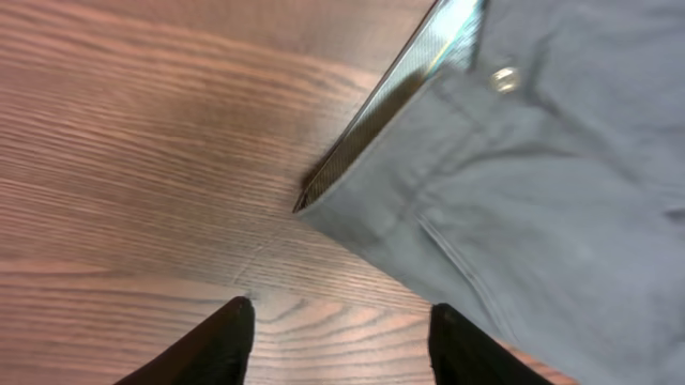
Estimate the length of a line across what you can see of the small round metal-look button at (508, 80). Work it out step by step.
Actual span ≈ 2.0 cm
Edge pixels: (490, 80), (519, 80)
Apparent span = 519 - 490 = 29 px
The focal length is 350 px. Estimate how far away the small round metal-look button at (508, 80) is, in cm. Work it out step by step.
Depth = focal length · actual span / apparent span = 350 · 2.0 / 29 = 24.1 cm
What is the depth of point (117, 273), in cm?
23.5
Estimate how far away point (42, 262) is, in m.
0.229
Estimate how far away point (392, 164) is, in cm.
23.5
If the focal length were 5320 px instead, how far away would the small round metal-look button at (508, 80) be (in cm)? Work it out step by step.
Depth = focal length · actual span / apparent span = 5320 · 2.0 / 29 = 366.9 cm
